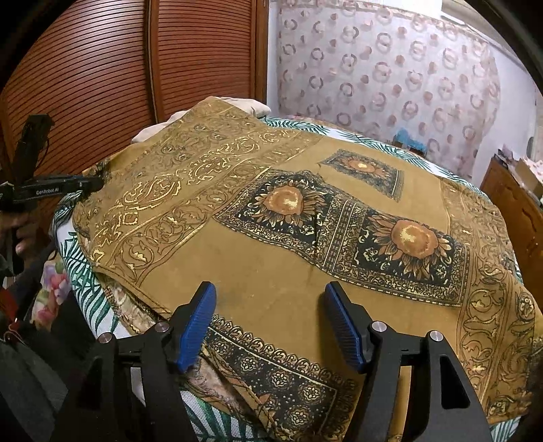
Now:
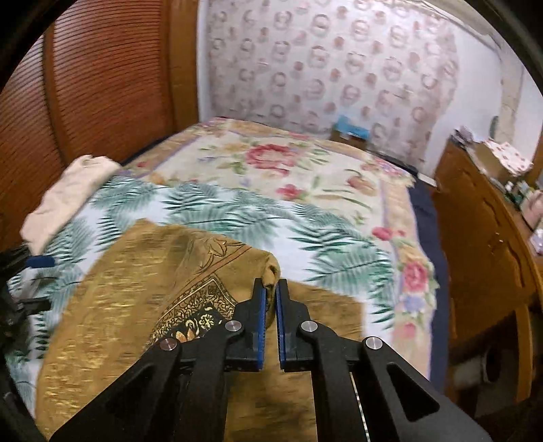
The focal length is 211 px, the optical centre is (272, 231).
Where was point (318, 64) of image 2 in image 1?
[381, 79]
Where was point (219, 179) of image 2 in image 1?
hidden
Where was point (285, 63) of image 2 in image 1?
[352, 74]
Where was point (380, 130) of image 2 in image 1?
[435, 145]
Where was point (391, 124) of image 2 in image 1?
[444, 140]
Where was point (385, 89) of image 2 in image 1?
[439, 107]
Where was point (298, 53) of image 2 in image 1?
[363, 67]
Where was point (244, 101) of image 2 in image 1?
[312, 106]
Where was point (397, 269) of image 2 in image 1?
hidden
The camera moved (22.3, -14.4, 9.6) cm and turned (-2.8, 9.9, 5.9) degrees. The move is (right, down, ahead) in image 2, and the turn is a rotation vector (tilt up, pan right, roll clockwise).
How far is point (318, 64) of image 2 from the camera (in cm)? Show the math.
In image 1: (381, 79)
Lens distortion: too large to triangulate
Estimated depth ≈ 127.4 cm
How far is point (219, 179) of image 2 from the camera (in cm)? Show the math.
In image 1: hidden, so can't triangulate
Estimated depth ≈ 74.5 cm
